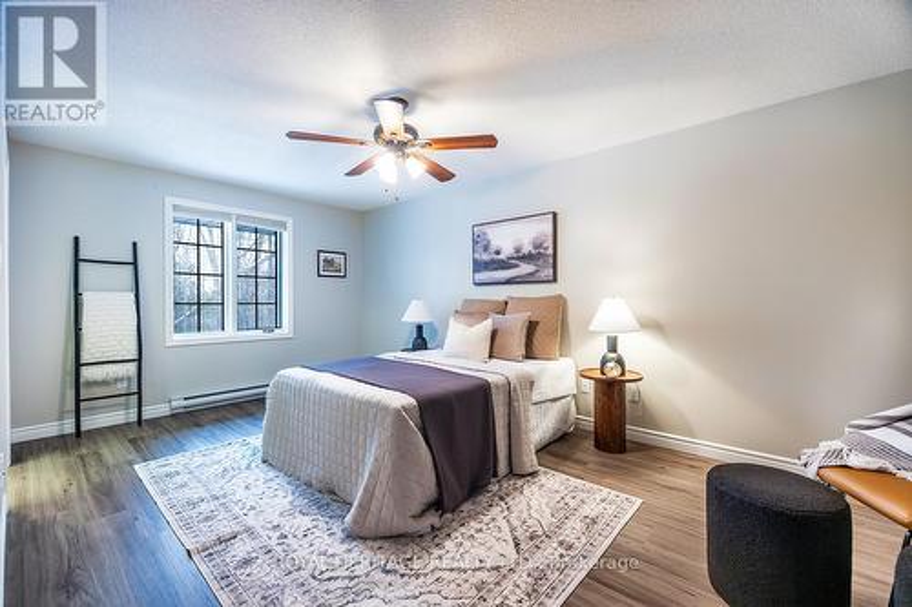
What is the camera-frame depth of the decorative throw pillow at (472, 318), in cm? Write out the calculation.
Opposite edges: (451, 316), (488, 318)
Real size parallel to the image plane ≈ 35.1 cm
Size in the image = √((488 − 451)² + (318 − 316)²) = 37 px
Focal length ≈ 380 px
Distance = focal length × real size ÷ size in the image = 380 × 35.1 ÷ 37 = 360.5 cm
